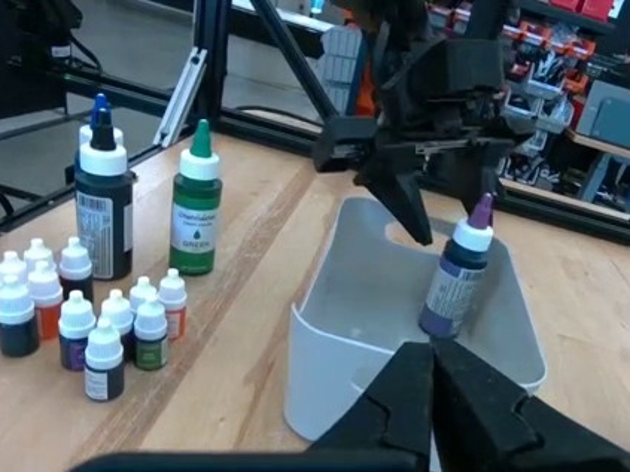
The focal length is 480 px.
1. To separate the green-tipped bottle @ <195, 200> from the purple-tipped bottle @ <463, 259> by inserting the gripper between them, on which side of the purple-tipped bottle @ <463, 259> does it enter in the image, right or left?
Left.
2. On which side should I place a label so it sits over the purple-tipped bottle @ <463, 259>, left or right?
Right.
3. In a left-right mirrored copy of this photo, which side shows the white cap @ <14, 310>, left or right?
Right.
